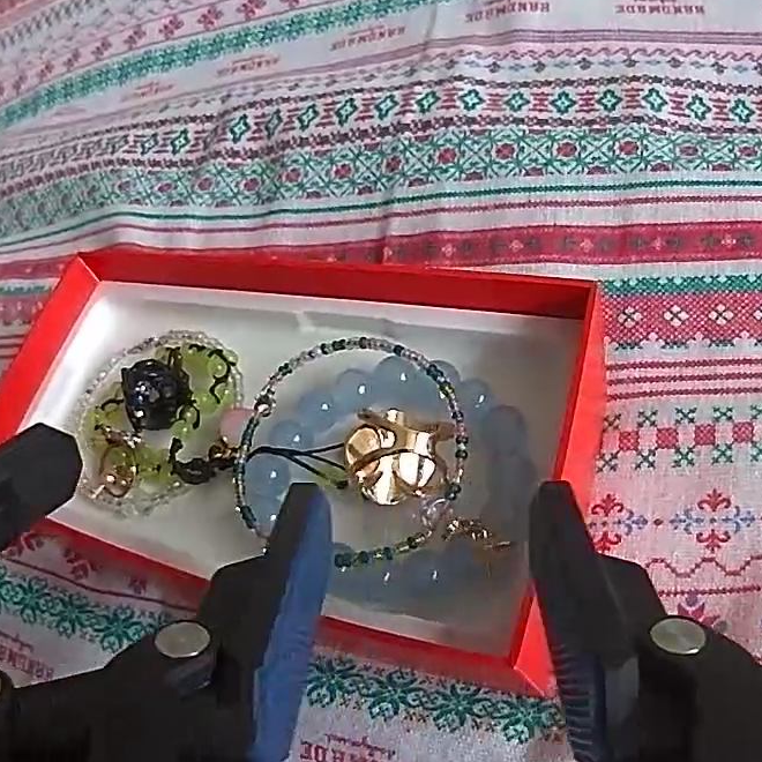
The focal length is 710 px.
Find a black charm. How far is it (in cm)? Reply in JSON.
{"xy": [156, 385], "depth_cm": 19.4}
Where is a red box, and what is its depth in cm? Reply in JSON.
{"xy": [522, 666], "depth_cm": 12.7}
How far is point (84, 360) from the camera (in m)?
0.227
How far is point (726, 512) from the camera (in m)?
0.180
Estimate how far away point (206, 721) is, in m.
0.065
